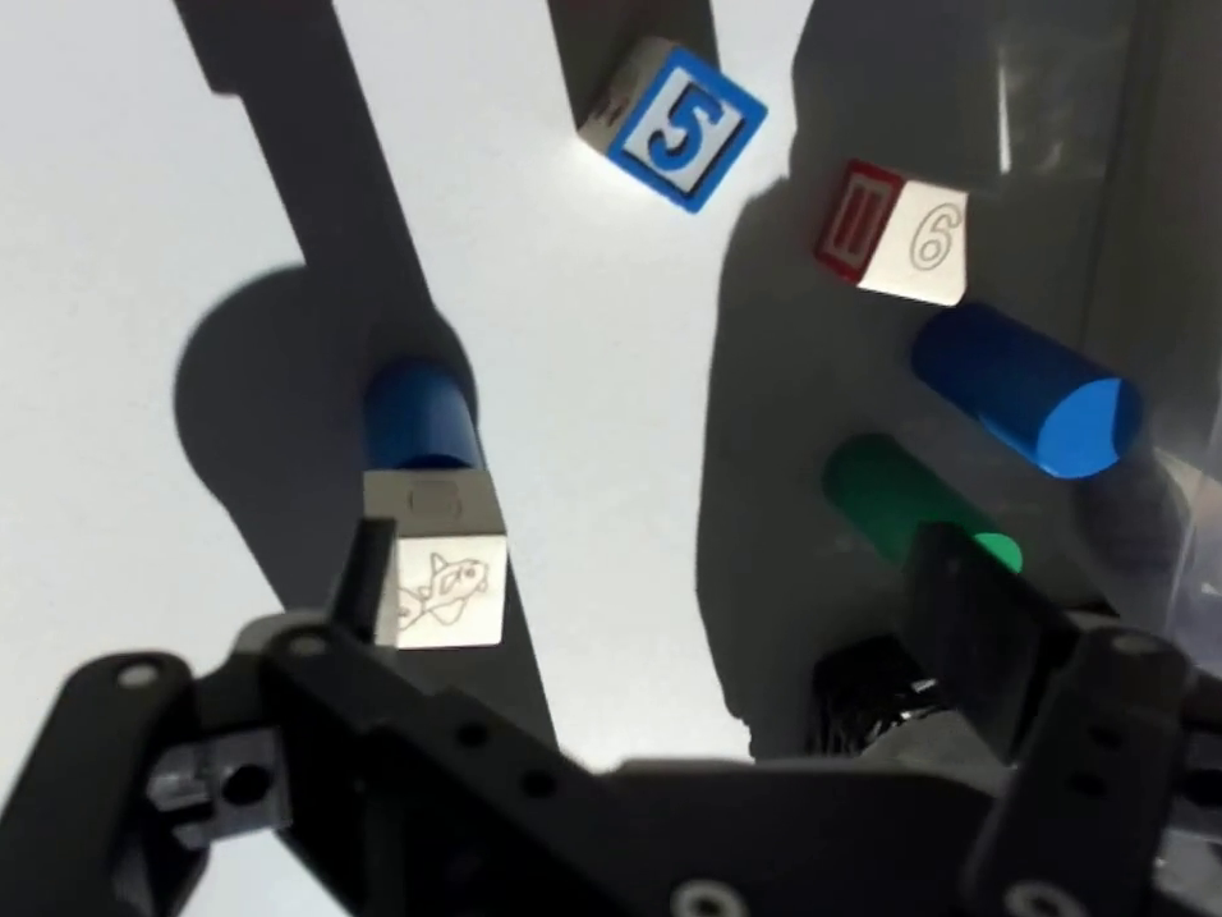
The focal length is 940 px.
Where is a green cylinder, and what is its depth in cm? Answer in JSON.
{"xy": [901, 495], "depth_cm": 27.9}
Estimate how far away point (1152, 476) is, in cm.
27.8
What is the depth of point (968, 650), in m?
0.141
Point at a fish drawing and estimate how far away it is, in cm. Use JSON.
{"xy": [451, 587], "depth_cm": 20.3}
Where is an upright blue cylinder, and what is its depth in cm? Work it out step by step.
Position in the image: (418, 417)
Endpoints: (362, 415), (472, 411)
Apparent size = sqrt((472 - 362)**2 + (415 - 411)**2) = 110 px
Real size ~ 3.0 cm
Depth = focal length * real size / apparent size = 940 * 3.0 / 110 = 25.6 cm
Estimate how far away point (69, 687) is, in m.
0.105
